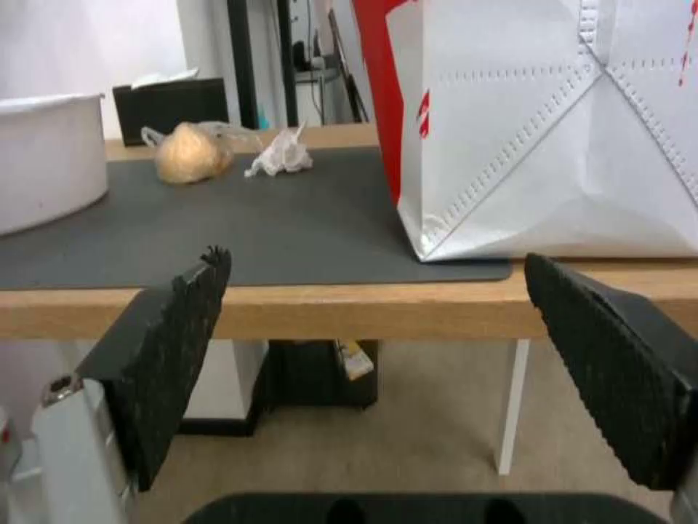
- what depth is the flat dark grey mat at pixel (290, 217) at
Reply in plain English.
- About 0.352 metres from the camera.
- What's the distance from my viewpoint to the spot at (124, 100)? Reply in plain English.
- The spot at (124, 100) sits about 0.758 metres away.
- how far away is the spot at (667, 468) from the camera in this shot
Reply in plain English.
- Roughly 0.071 metres.
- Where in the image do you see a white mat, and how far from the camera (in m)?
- I'd need a view that shows the white mat, and this one doesn't.
